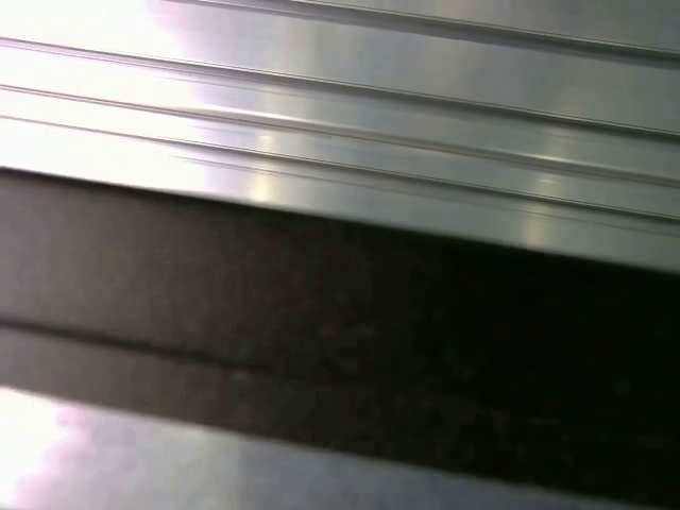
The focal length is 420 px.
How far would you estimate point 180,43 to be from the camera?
0.196 metres

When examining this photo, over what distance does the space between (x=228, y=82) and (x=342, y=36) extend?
0.056 m

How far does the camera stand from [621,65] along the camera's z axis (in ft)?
0.594

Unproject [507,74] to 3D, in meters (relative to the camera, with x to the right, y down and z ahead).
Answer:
(0.075, -0.083, 0.186)

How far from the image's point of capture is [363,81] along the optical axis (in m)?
0.190

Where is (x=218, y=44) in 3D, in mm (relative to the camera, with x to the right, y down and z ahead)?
(-56, -101, 195)

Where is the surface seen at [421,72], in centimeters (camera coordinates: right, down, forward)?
(3.7, -8.5, 18.9)

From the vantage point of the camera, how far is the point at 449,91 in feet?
0.616

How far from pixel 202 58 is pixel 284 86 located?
0.041m

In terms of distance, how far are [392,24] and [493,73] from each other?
0.166ft

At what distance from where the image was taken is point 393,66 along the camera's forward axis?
0.190 metres

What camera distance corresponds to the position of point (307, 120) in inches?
7.59

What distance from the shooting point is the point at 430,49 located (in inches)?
7.42

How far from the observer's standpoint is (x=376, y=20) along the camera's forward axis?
0.191 metres

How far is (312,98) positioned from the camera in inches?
7.57

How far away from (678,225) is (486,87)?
10.2 centimetres
